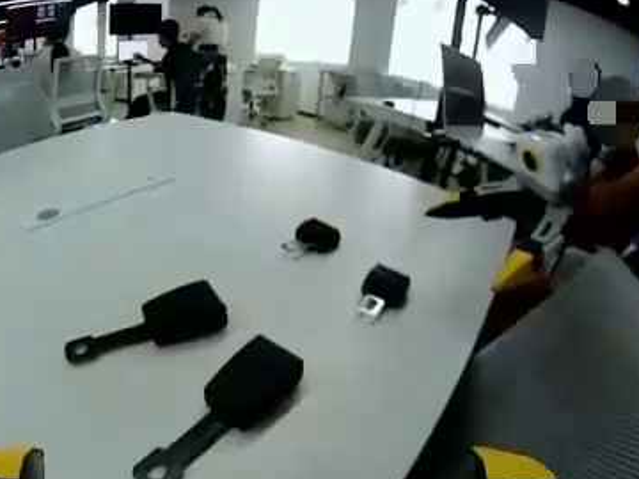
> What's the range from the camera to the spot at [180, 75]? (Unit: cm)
283.7 centimetres
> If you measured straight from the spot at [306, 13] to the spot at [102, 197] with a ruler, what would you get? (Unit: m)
5.581 metres
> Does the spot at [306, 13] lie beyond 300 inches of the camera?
Nope
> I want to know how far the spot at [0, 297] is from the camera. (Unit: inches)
12.0 inches
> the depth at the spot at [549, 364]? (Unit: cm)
25.1 centimetres
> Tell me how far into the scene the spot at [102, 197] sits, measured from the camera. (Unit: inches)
21.4 inches
